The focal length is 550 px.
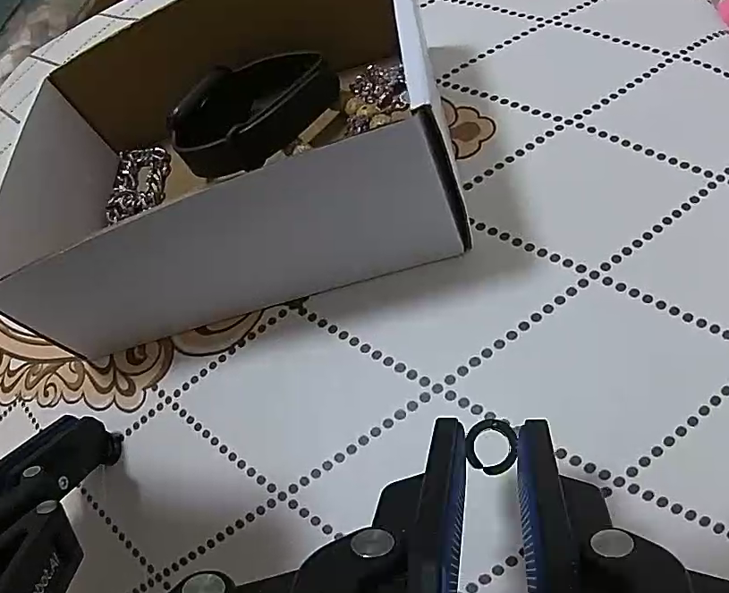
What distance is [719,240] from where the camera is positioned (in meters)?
0.154

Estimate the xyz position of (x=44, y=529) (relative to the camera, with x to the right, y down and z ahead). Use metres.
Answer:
(-0.089, 0.059, 0.120)

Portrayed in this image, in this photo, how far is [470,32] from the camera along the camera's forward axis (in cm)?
23.3

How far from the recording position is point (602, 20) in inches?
8.38

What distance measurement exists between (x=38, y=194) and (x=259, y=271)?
0.119 meters

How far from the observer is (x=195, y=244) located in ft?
0.534

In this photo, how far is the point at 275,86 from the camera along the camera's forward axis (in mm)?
237

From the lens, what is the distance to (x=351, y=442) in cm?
17.1

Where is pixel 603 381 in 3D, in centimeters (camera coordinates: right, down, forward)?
(7.0, 2.6, 15.1)

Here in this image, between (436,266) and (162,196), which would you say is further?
(162,196)

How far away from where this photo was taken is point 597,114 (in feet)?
0.627

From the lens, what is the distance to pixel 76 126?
23.9cm

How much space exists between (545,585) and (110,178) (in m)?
0.269

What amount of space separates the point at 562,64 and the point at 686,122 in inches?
2.34

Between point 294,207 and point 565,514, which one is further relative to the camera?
point 294,207

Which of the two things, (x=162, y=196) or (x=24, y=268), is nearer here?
(x=24, y=268)

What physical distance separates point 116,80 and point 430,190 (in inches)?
6.87
